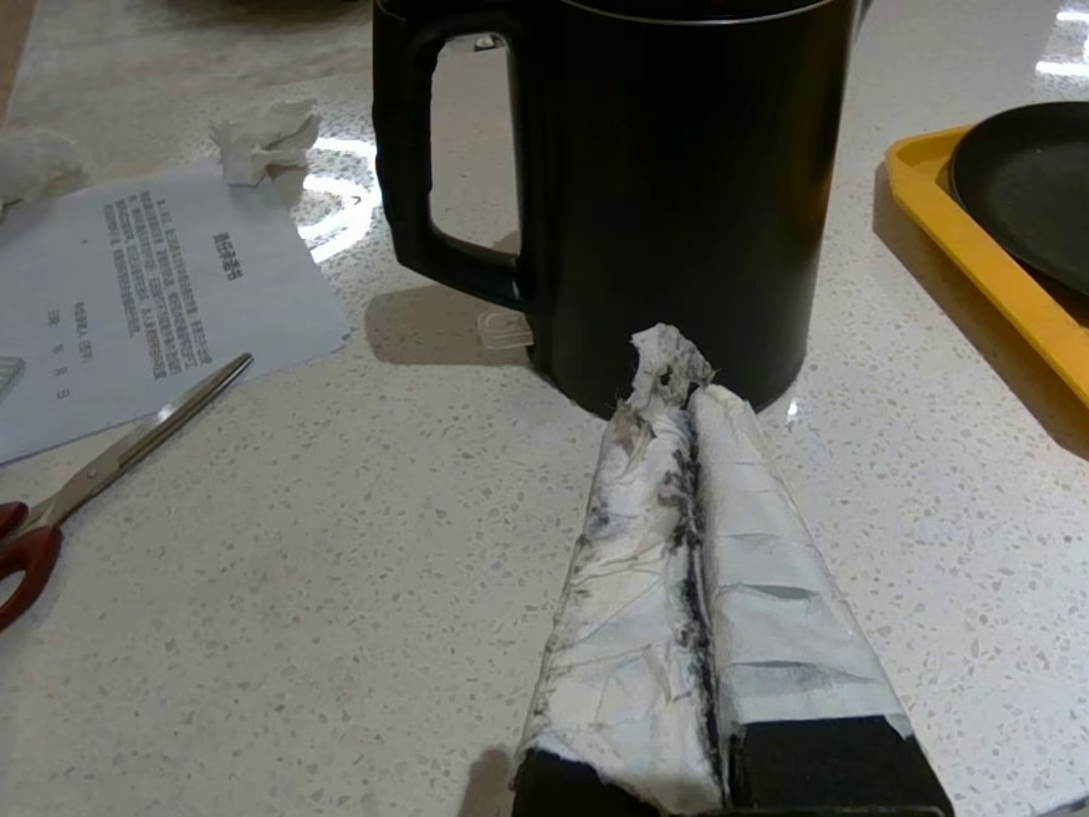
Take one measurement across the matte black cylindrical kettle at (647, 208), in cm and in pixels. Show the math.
Real size ≈ 17.6 cm
Endpoints: (383, 208), (827, 208)
Apparent size = 827 − 383 = 444 px
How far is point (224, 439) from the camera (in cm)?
37.7
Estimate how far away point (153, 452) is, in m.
0.37
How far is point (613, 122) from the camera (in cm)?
27.5
